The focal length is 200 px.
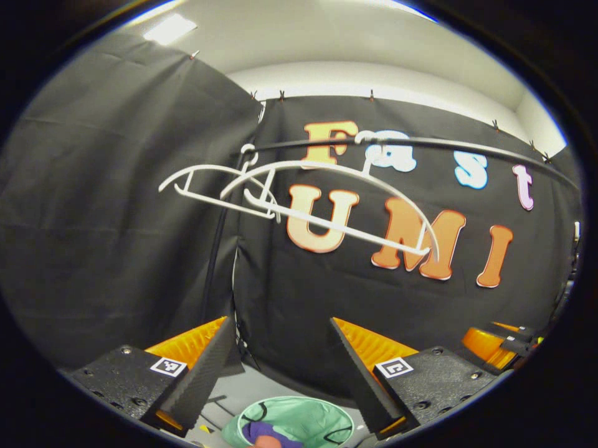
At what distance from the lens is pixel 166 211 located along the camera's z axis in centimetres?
65.6

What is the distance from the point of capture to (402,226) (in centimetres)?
69.7

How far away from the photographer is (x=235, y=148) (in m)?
0.96

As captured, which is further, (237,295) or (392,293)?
(237,295)

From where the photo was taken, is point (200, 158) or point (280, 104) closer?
point (200, 158)

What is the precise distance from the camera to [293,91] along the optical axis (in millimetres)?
1087

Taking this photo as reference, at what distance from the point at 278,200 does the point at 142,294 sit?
2.629 ft

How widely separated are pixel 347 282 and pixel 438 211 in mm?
493

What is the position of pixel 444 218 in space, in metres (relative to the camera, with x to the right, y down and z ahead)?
(0.560, -0.028, 0.616)

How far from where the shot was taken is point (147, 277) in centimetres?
58.7

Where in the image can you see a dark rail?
[446, 147]

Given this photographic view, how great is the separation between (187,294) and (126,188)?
1.943 feet

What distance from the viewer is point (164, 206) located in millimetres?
650

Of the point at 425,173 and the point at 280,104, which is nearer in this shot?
the point at 425,173

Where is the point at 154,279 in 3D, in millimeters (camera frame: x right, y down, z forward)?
(-573, 250, 612)

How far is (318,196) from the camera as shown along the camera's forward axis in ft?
2.90

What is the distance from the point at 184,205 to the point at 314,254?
24.19 inches

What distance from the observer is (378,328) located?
0.69 meters
